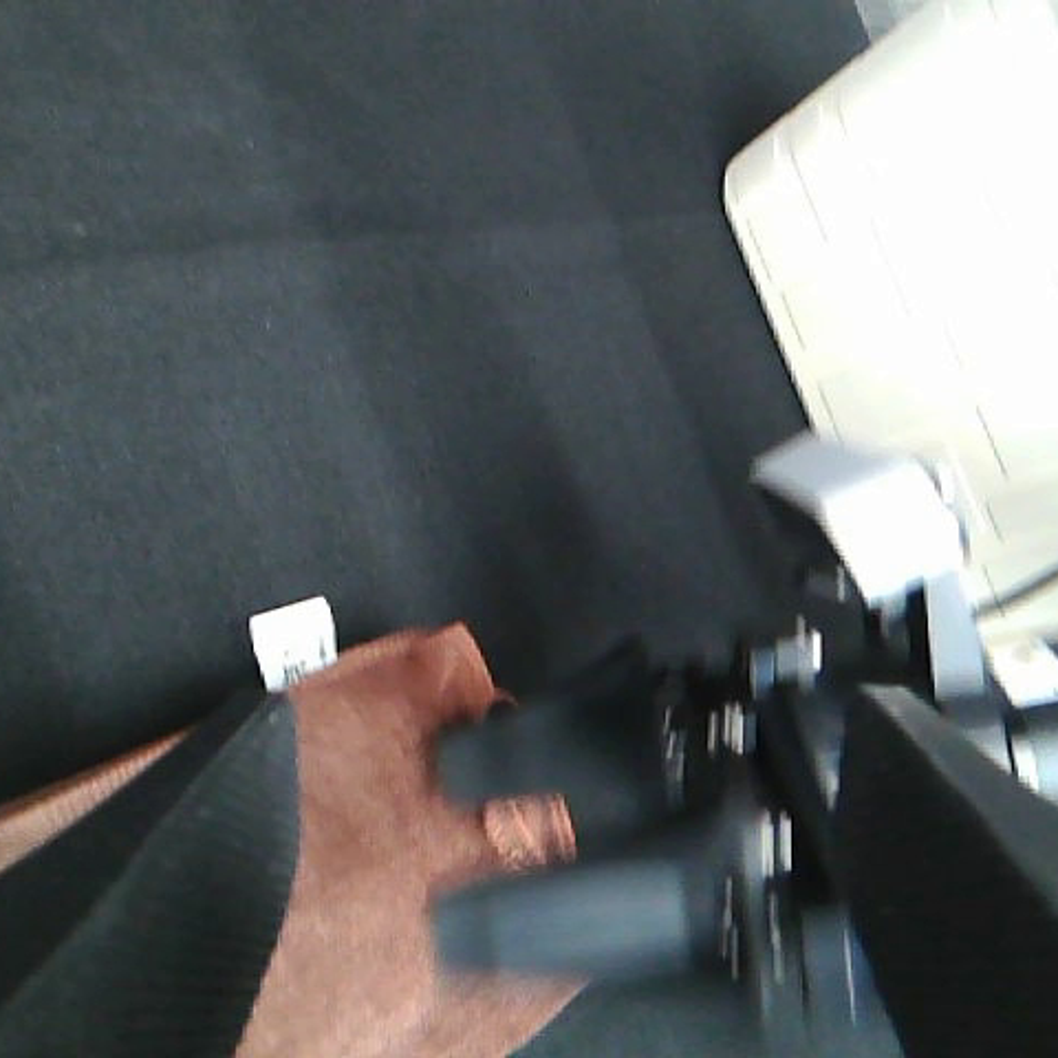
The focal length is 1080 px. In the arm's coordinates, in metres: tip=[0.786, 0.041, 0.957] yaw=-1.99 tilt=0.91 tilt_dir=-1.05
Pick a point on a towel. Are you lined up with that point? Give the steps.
Towel: pixel (371, 882)
Spot straight below the gripper: (32, 812)
Offset right in the picture ≈ 0.099 m
Offset up in the picture ≈ -0.017 m
Picture right, in the arm's axes = (cos(yaw), sin(yaw)) = (cos(-1.99), sin(-1.99)) = (-0.407, -0.913)
Picture up, in the arm's axes = (-sin(yaw), cos(yaw)) = (0.913, -0.407)
Move = offset right × picture right + offset up × picture up = 0.099 × (-0.407, -0.913) + (-0.017) × (0.913, -0.407) = (-0.056, -0.083) m
Goal = tip + move = (0.786, 0.041) + (-0.056, -0.083) = (0.730, -0.042) m
Length of the move = √((-0.056)² + (-0.083)²) = 0.100 m
Lined up (within 0.02 m)? 0.100 ≥ 0.02, so no
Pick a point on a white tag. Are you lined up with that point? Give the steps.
White tag: pixel (292, 644)
Spot straight below the gripper: (32, 812)
Offset right in the picture ≈ 0.070 m
Offset up in the picture ≈ 0.053 m
Picture right, in the arm's axes = (cos(yaw), sin(yaw)) = (cos(-1.99), sin(-1.99)) = (-0.407, -0.913)
Picture up, in the arm's axes = (-sin(yaw), cos(yaw)) = (0.913, -0.407)
Move = offset right × picture right + offset up × picture up = 0.070 × (-0.407, -0.913) + 0.053 × (0.913, -0.407) = (0.020, -0.085) m
Goal = tip + move = (0.786, 0.041) + (0.020, -0.085) = (0.806, -0.044) m
Length of the move = √(0.020² + (-0.085)²) = 0.087 m
Lined up (within 0.02 m)? 0.087 ≥ 0.02, so no
